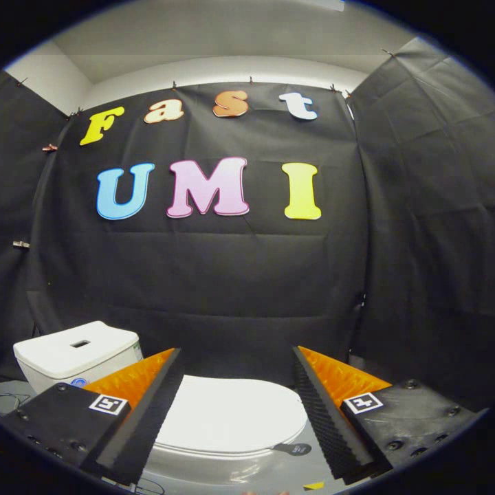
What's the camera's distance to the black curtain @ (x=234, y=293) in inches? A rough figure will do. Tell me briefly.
Its depth is about 36 inches.
